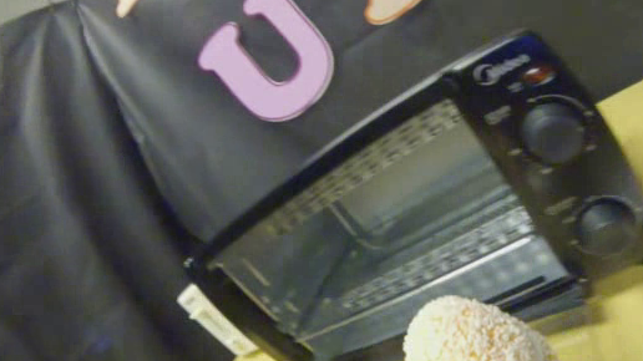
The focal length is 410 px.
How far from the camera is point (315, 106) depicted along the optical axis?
0.782 metres

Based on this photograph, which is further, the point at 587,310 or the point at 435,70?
the point at 435,70

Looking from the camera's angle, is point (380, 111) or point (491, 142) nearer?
point (491, 142)

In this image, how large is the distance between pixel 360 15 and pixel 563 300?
2.052 feet

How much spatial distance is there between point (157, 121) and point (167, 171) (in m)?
0.146

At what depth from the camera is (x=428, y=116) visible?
0.708 ft

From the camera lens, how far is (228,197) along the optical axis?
98.0 cm

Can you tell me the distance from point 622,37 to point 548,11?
0.434ft

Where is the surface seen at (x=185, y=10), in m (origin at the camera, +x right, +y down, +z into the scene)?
(-0.373, -0.451, 0.860)

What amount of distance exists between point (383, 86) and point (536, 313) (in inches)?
22.24

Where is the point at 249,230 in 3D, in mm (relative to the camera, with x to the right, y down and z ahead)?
(-54, 40, 296)

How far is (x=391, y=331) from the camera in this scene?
303mm

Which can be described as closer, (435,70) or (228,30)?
(435,70)

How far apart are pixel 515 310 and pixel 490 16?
0.549m

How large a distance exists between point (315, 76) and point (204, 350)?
73.8 centimetres

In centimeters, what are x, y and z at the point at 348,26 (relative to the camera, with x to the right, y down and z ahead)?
(2.4, -31.0, 68.5)

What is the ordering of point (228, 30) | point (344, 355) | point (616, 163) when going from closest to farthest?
point (616, 163)
point (344, 355)
point (228, 30)

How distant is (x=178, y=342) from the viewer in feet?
2.862

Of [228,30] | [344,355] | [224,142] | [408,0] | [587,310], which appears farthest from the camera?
[224,142]

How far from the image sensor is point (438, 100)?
0.679 ft

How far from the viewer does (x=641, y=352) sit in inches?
6.04

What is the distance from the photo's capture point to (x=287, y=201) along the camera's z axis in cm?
27.6

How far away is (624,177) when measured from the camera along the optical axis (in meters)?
0.167
